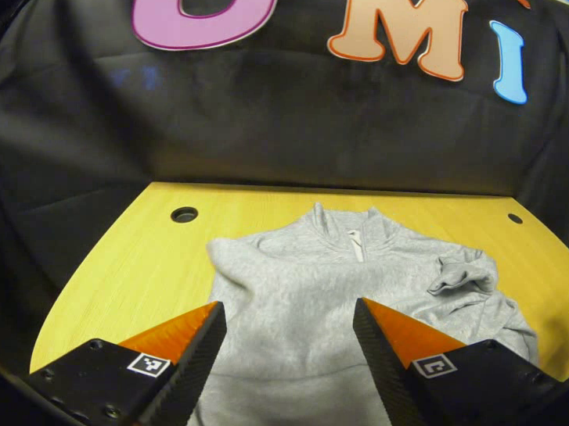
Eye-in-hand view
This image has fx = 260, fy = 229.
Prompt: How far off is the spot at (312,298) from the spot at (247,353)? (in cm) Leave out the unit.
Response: 9.0

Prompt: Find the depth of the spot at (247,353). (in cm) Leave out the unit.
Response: 20.0

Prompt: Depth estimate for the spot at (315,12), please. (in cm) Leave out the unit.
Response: 29.1

